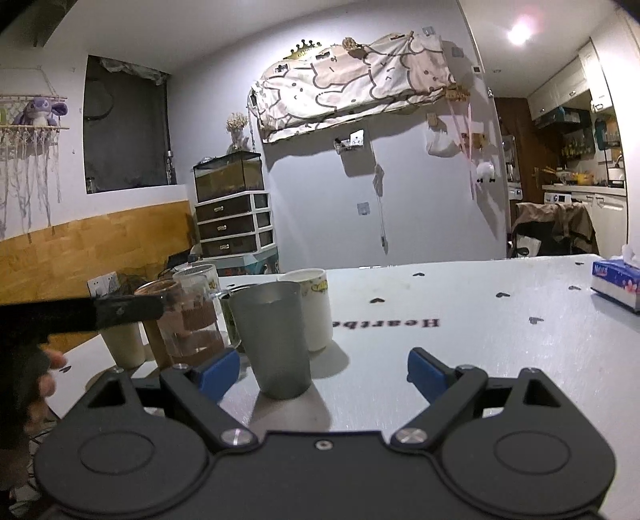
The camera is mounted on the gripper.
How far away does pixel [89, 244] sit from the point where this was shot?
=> 0.983 metres
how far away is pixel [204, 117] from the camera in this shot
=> 1.422 metres
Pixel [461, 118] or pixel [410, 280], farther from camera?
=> pixel [461, 118]
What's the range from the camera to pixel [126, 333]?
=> 0.369 metres
